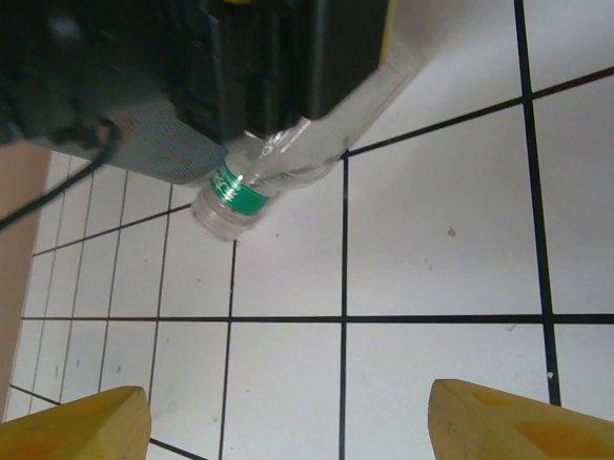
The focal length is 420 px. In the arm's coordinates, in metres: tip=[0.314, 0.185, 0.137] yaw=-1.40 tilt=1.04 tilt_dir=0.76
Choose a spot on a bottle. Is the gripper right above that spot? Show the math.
Bottle: pixel (262, 168)
Where the gripper would land: (484, 397)
Gap right in the picture ≈ -0.088 m
Gap up in the picture ≈ 0.130 m
Picture right, in the arm's axes = (cos(yaw), sin(yaw)) = (cos(-1.40), sin(-1.40)) = (0.170, -0.985)
Picture up, in the arm's axes = (-sin(yaw), cos(yaw)) = (0.985, 0.170)
Move = gap right · picture right + gap up · picture up = -0.088 · (0.170, -0.985) + 0.130 · (0.985, 0.170) = (0.113, 0.109) m
Target = tip + move = (0.314, 0.185) + (0.113, 0.109) = (0.427, 0.294) m
Distance to move = √(0.113² + 0.109²) = 0.157 m
Lined up (within 0.02 m)? 0.157 ≥ 0.02, so no
